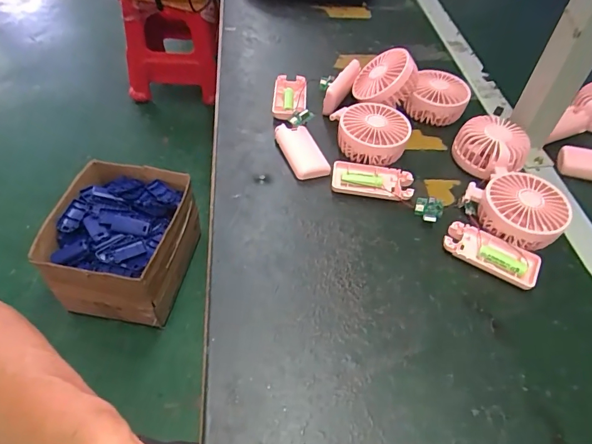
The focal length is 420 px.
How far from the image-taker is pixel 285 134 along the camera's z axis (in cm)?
53.7

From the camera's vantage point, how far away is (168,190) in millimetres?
1139

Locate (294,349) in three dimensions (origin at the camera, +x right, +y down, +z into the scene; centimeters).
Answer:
(-0.1, 11.1, 36.9)

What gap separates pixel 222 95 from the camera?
2.011 feet

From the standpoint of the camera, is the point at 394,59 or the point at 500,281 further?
the point at 394,59

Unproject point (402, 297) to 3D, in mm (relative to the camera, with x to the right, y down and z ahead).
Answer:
(104, 74, 413)

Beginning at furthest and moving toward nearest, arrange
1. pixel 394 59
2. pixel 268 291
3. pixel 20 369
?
1. pixel 394 59
2. pixel 268 291
3. pixel 20 369

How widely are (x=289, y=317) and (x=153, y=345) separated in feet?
2.86

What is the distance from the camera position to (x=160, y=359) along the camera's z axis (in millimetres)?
1117

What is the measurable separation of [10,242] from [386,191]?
4.162 ft

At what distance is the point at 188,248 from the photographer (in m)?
1.15

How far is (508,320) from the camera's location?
1.327 feet

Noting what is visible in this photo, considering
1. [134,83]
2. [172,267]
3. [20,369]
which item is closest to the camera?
[20,369]

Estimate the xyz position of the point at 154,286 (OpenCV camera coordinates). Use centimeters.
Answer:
(-31.4, 14.4, 94.1)

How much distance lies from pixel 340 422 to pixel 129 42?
1.65m

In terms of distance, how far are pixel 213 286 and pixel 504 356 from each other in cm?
27.4

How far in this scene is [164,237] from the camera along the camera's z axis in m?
1.07

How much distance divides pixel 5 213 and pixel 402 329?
1390 mm

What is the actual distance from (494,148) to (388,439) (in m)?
0.37

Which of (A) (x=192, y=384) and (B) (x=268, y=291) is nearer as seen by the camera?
(B) (x=268, y=291)

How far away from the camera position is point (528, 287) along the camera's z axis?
0.42 metres

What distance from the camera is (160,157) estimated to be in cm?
170.6

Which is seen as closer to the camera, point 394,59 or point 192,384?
point 394,59
